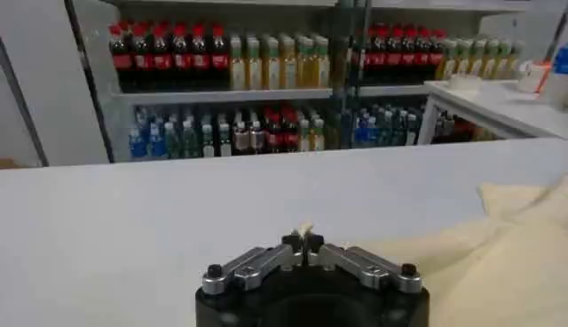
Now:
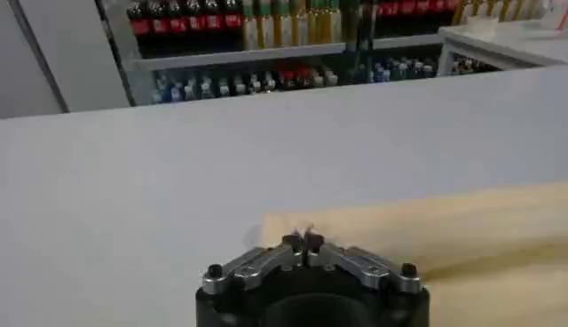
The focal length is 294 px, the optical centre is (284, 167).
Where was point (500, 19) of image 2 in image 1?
[481, 78]
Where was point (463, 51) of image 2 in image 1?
[448, 106]
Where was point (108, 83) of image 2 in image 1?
[85, 111]
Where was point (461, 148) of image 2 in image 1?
[464, 247]
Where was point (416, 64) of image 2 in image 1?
[401, 112]
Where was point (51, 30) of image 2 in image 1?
[27, 54]
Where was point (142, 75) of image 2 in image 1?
[120, 108]
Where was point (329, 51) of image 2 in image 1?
[316, 95]
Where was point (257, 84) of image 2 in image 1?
[242, 124]
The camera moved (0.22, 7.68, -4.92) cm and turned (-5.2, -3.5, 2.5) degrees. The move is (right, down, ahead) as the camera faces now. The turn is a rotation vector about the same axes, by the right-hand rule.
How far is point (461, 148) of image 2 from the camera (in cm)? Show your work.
In image 1: (464, 247)
Lens distortion: small
Without the rotation = (464, 247) rotated by (5.2, 3.5, -2.5) degrees = (489, 213)
Parallax in y = 213 − 148 = 65 px
Pixels from centre = 213 − 167 = 46 px
Depth = (focal length × move down − pixels from centre × move ahead) ÷ parallax = (294 × 7.68 − 46 × (-4.92)) ÷ 65 = (2257.92 − (-226.32)) ÷ 65 = 2484.24 ÷ 65 = 38.2 cm
